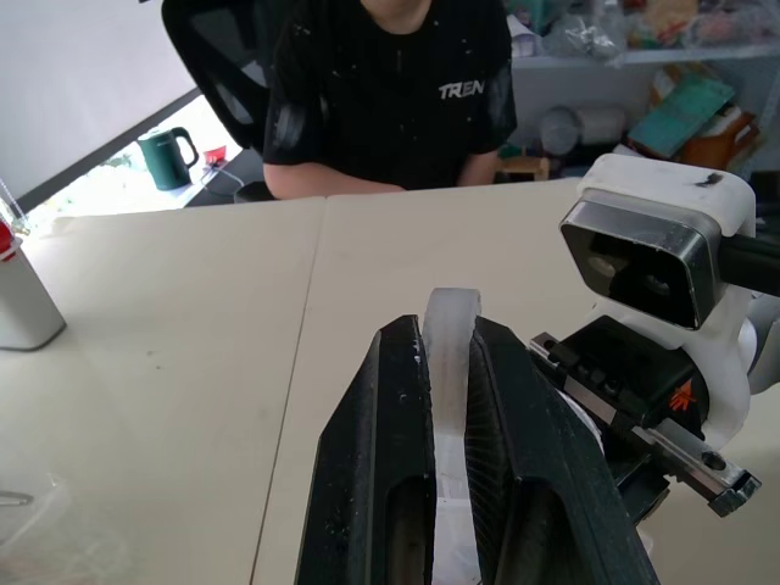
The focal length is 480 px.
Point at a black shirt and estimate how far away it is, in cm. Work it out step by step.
Pixel: (390, 92)
Opposite edges: (272, 94), (511, 94)
Size in the image = 511 - 272 = 239 px
True size: about 41.8 cm
Distance = focal length * true size / size in the image = 480 * 41.8 / 239 = 83.9 cm
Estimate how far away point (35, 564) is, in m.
0.267
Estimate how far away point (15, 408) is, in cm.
37.0
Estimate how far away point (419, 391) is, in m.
0.072
